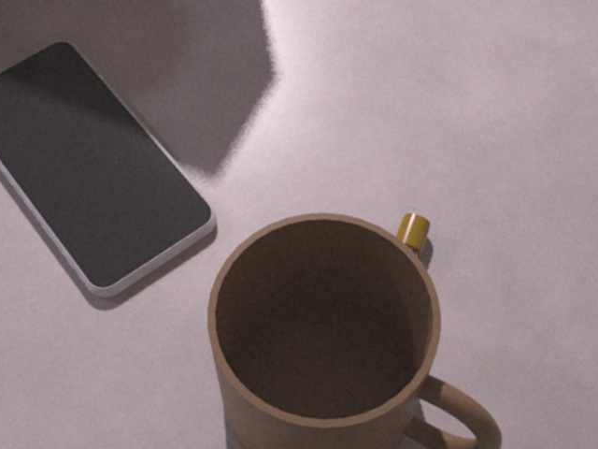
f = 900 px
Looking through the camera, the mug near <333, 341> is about 42.5 cm away.
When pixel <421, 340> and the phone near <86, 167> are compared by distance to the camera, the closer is pixel <421, 340>.
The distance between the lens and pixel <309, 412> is 40.8 cm.
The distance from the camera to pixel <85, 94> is 49.3 cm.
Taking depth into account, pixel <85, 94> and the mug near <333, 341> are 19.7 cm apart.
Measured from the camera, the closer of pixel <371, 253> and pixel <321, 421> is pixel <321, 421>.
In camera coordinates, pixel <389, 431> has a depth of 35.3 cm.
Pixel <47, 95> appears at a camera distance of 49.3 cm.
